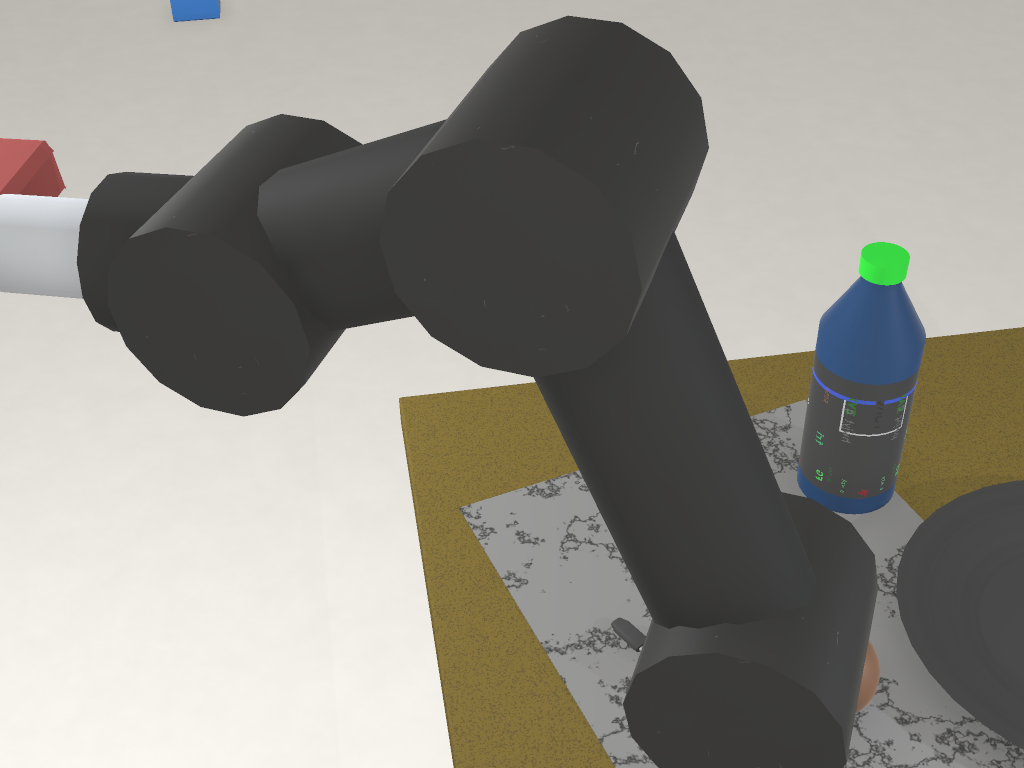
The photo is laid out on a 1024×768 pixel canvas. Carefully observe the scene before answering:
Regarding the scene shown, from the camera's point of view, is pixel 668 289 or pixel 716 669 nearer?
pixel 668 289

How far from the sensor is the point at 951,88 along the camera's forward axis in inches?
138.34

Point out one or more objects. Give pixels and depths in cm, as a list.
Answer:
- bottle (862, 387): 89.0 cm

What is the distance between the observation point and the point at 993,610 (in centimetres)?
88.0

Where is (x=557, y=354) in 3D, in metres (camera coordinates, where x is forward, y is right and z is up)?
(0.484, 0.016, 0.010)

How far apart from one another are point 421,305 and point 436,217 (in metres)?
0.039

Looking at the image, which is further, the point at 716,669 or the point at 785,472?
the point at 785,472

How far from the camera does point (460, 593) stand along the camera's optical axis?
2.972 feet

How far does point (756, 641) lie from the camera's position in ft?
1.816

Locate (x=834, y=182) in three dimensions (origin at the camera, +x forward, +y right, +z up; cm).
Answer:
(315.0, 73.8, 46.1)

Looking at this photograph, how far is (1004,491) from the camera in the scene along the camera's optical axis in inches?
37.19

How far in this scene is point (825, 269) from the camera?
9.410 feet

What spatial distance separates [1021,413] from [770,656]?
576 mm

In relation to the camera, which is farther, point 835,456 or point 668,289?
point 835,456

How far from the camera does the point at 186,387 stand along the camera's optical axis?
59.9cm

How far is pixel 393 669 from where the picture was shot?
2.045 metres

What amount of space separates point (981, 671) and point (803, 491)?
0.188 m

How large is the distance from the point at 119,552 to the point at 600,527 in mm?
1485
